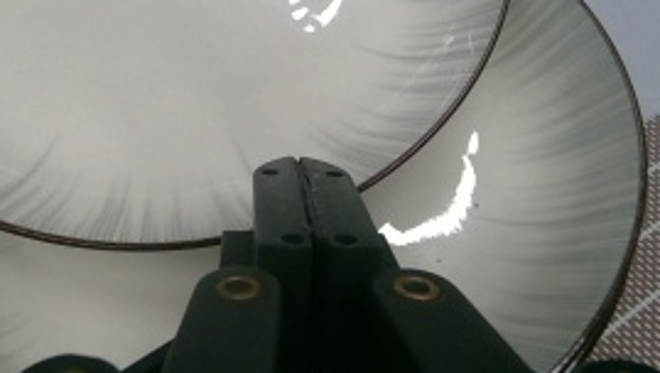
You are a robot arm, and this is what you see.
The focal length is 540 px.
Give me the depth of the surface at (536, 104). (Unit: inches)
5
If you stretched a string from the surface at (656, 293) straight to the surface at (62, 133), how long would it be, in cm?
16
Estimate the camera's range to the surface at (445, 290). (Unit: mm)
73
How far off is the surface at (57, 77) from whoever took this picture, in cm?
15
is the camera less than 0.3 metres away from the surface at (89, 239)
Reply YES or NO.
YES
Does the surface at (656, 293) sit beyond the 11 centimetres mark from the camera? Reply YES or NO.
YES
